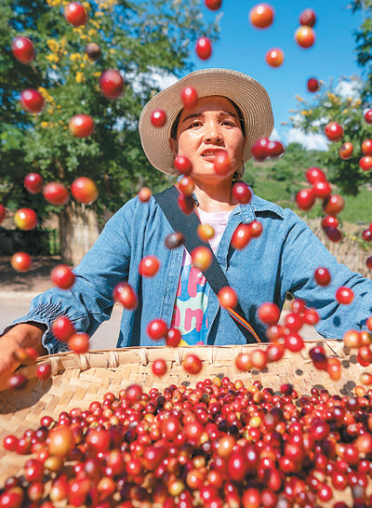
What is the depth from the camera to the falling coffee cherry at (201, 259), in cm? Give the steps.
Edges: (201, 246), (201, 271)
Real size across the view ~ 1.9 cm
Size in pixels = 271 - 246 = 25 px
Focal length ~ 390 px
Distance from the camera = focal length * real size / size in pixels = 390 * 1.9 / 25 = 29.6 cm
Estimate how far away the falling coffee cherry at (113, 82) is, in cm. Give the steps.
Edges: (111, 69), (111, 99)
Real size across the view ~ 2.0 cm
Size in pixels = 99 - 69 = 30 px
Distance from the camera = focal length * real size / size in pixels = 390 * 2.0 / 30 = 26.0 cm
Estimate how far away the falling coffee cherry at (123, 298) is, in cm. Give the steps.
Edges: (125, 282), (125, 309)
Real size across the view ~ 2.0 cm
Size in pixels = 309 - 282 = 27 px
Distance from the camera = focal length * real size / size in pixels = 390 * 2.0 / 27 = 28.9 cm
